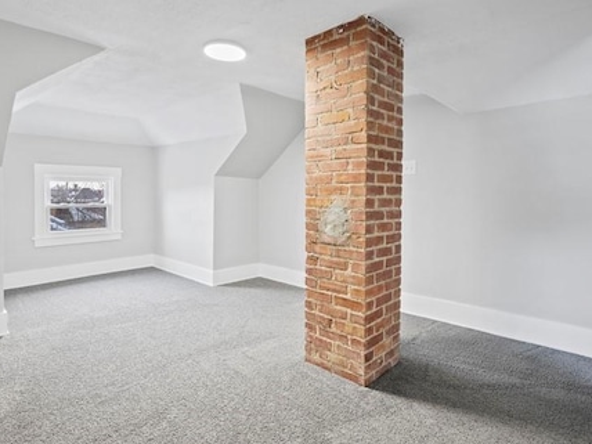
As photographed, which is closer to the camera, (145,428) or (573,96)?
(145,428)

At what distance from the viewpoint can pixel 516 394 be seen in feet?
8.31

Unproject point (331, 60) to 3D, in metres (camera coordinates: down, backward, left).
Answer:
(-1.09, -2.52, -0.23)

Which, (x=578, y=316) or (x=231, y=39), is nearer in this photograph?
(x=231, y=39)

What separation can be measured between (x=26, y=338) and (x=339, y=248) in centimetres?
271

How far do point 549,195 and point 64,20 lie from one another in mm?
3796

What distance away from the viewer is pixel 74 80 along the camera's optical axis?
3.44m

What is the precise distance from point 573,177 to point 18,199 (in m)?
5.99

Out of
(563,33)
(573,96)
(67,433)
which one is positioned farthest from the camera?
(573,96)

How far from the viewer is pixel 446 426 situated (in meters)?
2.17

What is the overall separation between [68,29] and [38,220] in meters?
3.41

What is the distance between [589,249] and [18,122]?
602 cm

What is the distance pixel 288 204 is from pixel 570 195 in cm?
303

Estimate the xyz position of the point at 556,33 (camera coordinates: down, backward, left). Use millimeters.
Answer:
(-1187, -2441, -1623)

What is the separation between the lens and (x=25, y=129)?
4653mm

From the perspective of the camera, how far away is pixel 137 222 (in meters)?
5.91

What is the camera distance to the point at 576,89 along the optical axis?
299 centimetres

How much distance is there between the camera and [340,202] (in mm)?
2526

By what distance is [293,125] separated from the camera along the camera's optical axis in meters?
4.71

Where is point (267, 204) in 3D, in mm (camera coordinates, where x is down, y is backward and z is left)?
(-273, -5455, 423)

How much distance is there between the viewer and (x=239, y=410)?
2236 mm

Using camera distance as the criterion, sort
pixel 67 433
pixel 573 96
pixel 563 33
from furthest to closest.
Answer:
pixel 573 96, pixel 563 33, pixel 67 433

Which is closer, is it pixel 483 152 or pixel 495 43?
pixel 495 43
